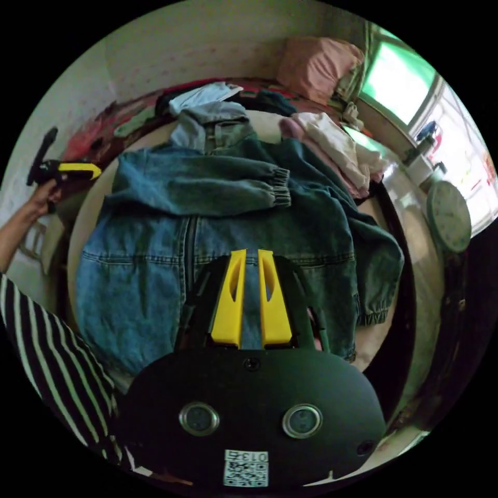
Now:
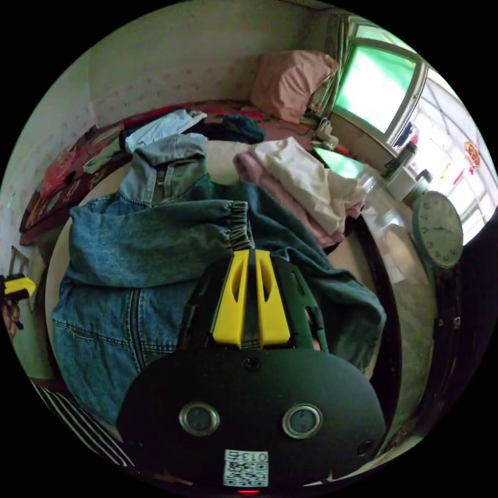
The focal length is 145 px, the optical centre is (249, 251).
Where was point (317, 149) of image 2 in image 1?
[345, 127]
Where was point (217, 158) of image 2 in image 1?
[259, 123]
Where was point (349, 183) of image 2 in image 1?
[373, 154]
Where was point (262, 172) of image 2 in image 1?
[303, 134]
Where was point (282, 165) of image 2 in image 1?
[321, 131]
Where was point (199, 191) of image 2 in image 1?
[250, 142]
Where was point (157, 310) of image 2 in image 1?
[216, 228]
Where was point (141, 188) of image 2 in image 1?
[192, 139]
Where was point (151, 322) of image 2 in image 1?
[209, 237]
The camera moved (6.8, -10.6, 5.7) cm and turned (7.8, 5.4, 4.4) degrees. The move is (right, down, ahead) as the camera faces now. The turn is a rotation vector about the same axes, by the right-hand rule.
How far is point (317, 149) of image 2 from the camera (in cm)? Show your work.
Same point in image 1: (345, 127)
Lens distortion: too large to triangulate
Depth: about 48.3 cm
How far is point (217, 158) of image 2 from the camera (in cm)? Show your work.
Same point in image 1: (259, 123)
Lens distortion: too large to triangulate
Depth: about 43.8 cm
